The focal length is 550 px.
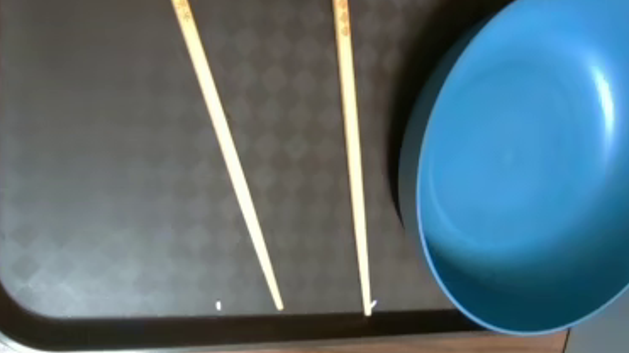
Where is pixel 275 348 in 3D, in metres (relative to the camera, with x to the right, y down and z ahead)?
(-0.024, 0.105, 0.330)

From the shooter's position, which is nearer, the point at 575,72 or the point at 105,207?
the point at 105,207

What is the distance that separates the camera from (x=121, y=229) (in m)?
0.274

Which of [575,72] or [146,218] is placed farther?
[575,72]

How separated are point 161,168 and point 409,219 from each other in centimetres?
13.6

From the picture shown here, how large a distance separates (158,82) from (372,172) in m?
0.135

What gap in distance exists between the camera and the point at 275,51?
295 mm

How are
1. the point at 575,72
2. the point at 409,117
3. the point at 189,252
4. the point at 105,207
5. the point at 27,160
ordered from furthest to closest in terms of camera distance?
the point at 575,72 → the point at 409,117 → the point at 189,252 → the point at 105,207 → the point at 27,160

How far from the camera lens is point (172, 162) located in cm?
28.0

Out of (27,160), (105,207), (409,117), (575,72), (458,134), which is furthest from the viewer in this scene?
(575,72)

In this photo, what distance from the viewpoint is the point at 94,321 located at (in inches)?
10.87

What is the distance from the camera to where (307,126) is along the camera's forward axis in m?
0.310

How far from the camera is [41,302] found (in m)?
0.262

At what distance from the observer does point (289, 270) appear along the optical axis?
320 mm

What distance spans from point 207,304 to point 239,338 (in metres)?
0.028

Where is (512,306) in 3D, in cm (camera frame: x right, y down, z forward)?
(12.2, 8.2, 36.1)

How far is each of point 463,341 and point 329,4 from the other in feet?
0.803

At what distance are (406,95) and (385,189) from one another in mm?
55

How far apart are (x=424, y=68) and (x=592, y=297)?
0.181 metres

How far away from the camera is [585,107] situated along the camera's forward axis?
0.388m

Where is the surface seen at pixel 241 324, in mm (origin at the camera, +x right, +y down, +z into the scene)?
(-43, 86, 312)

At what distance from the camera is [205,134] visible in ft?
0.937

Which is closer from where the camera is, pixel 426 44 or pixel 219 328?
pixel 219 328
